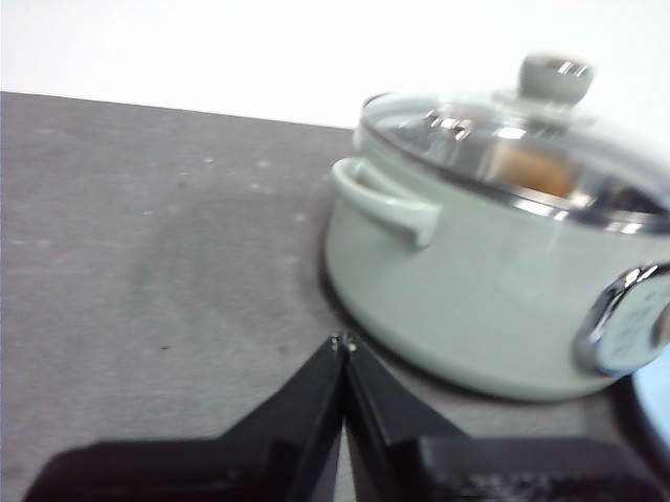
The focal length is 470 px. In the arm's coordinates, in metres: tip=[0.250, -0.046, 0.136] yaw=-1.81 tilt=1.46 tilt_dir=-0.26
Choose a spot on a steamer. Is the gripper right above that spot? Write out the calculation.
Steamer: pixel (472, 292)
Going straight down, the gripper lands: below the image
Error right in the image ≈ 0.080 m
Error up in the image ≈ 0.114 m
Image right, in the arm's axes = (cos(yaw), sin(yaw)) = (cos(-1.81), sin(-1.81)) = (-0.237, -0.972)
Image up, in the arm's axes = (-sin(yaw), cos(yaw)) = (0.972, -0.237)
Move = error right × image right + error up × image up = 0.080 × (-0.237, -0.972) + 0.114 × (0.972, -0.237) = (0.092, -0.105) m
Goal = tip + move = (0.250, -0.046) + (0.092, -0.105) = (0.342, -0.151) m
Length of the move = √(0.092² + (-0.105)²) = 0.140 m
Lined up (within 0.02 m)? 0.140 ≥ 0.02, so no
